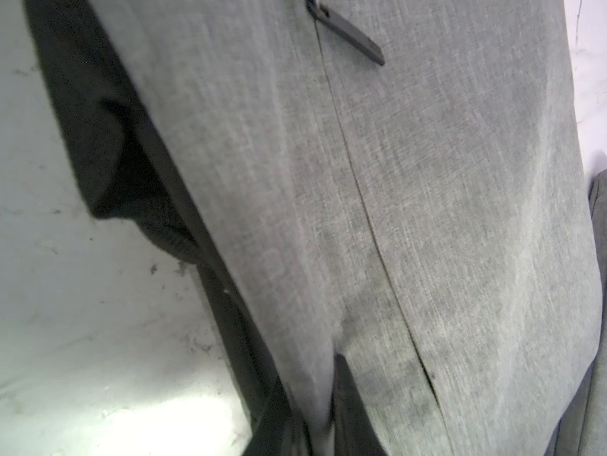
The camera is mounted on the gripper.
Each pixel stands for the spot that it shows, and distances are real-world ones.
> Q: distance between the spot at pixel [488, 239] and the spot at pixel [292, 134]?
10.5 cm
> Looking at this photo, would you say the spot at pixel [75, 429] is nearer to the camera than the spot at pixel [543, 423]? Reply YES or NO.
YES
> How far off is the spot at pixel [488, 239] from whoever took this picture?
11.8 cm
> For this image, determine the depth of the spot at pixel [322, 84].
8.8 cm
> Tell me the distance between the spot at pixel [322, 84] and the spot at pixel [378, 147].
3.0 cm
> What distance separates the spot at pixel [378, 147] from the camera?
9.8 cm
